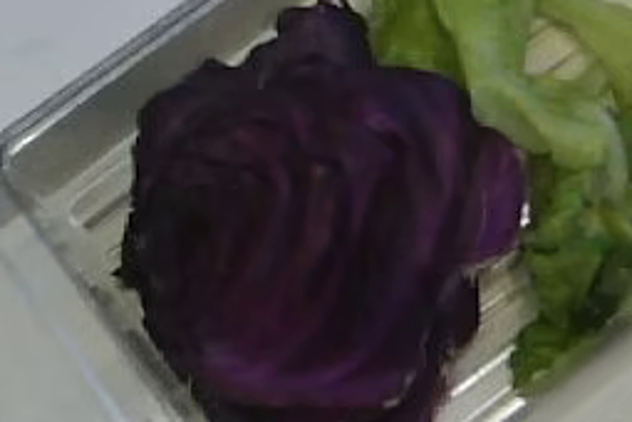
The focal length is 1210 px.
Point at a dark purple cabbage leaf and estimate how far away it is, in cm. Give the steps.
Location: (323, 194)
Endpoints: (203, 65), (443, 397)
Size in the image = √((443 - 203)² + (397 - 65)²) = 410 px
True size ≈ 10.8 cm
Depth = focal length × true size / size in the image = 1210 × 10.8 / 410 = 31.9 cm
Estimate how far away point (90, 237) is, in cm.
34.0
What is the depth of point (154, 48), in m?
0.324
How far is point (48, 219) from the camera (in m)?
0.342
